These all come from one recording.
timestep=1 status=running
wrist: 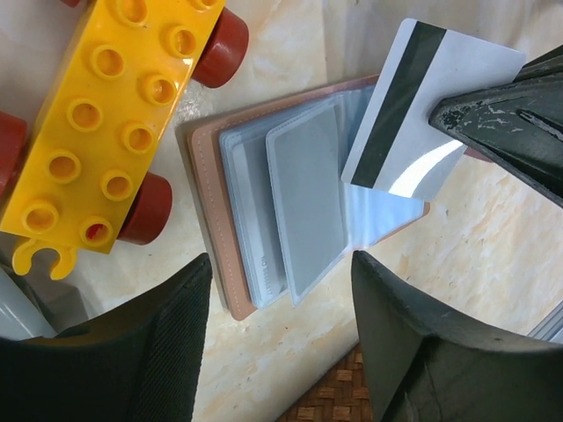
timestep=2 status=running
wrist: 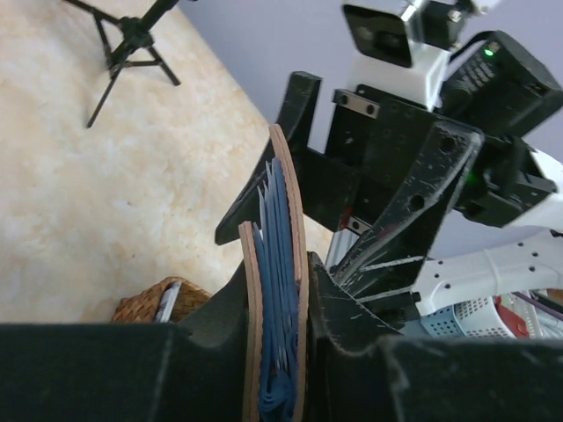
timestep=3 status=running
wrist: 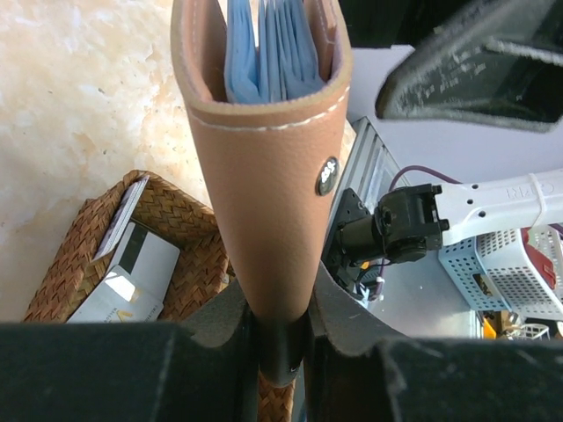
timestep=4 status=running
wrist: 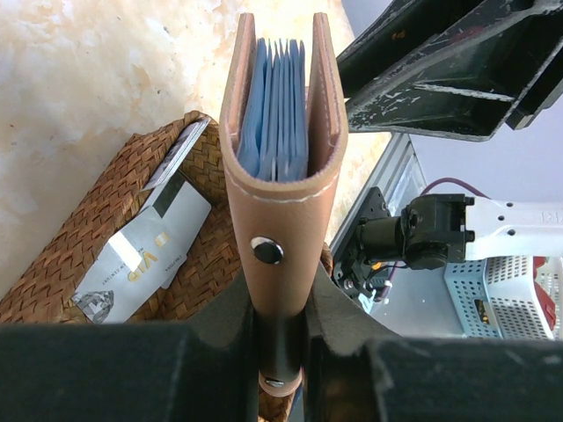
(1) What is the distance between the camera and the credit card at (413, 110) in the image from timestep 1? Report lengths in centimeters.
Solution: 18 cm
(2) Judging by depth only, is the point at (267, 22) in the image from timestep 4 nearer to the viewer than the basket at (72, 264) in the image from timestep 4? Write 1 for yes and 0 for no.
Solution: 0
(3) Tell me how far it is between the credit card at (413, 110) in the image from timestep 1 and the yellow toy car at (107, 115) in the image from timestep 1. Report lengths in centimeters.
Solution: 13 cm
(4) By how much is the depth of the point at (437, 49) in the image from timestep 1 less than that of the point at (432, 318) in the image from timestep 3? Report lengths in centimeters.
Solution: 56 cm
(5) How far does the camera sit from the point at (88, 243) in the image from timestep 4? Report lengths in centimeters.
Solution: 20 cm
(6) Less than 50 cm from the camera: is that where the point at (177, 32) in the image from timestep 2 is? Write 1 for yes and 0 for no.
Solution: 0
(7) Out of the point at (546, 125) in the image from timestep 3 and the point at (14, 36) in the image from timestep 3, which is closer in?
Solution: The point at (546, 125) in the image from timestep 3
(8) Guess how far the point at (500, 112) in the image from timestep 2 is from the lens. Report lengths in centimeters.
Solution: 25 cm
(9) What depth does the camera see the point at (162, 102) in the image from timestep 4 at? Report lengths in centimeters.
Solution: 32 cm
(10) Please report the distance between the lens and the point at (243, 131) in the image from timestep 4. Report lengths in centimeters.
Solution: 8 cm
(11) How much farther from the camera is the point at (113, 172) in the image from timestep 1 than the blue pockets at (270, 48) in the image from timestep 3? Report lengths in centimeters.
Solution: 5 cm
